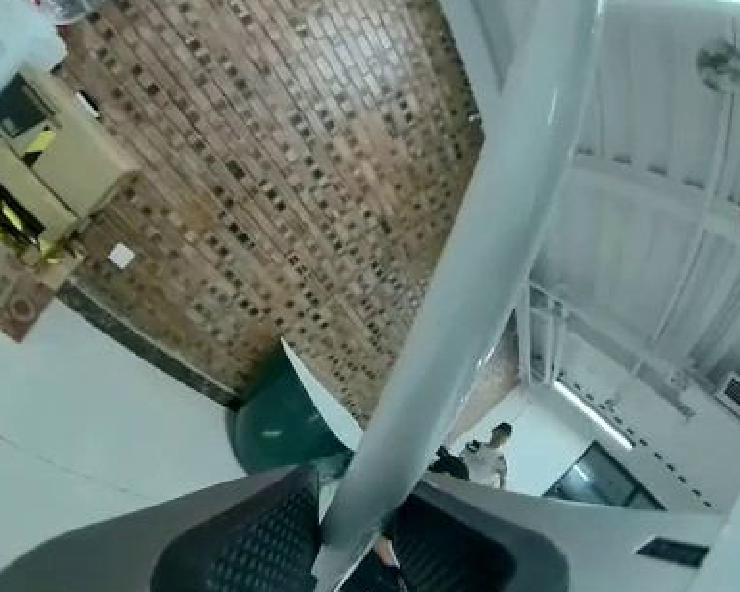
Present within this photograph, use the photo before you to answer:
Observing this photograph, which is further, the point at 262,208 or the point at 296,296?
the point at 296,296

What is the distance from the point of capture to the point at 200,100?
0.965 metres

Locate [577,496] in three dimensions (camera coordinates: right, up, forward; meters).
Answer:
(2.930, -2.733, 3.044)

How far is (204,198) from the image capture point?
1159mm

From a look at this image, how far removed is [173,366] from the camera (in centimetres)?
139.4

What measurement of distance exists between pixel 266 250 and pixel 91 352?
976 mm

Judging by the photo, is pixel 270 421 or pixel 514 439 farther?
pixel 514 439

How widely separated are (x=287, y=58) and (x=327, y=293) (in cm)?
123.5

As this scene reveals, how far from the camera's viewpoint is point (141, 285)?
45.56 inches

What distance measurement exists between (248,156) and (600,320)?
118.87 inches

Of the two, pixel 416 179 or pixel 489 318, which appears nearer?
pixel 489 318

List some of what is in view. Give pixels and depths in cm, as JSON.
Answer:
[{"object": "handle", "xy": [491, 246], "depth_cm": 6.9}]

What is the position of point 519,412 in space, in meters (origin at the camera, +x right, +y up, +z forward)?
(2.299, -1.743, 3.966)

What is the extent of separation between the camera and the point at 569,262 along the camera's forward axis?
8.077 feet

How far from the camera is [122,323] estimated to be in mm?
1158

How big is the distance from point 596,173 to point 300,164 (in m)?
1.801

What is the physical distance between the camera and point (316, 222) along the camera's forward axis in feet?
4.869

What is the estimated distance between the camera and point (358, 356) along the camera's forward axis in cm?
211.6
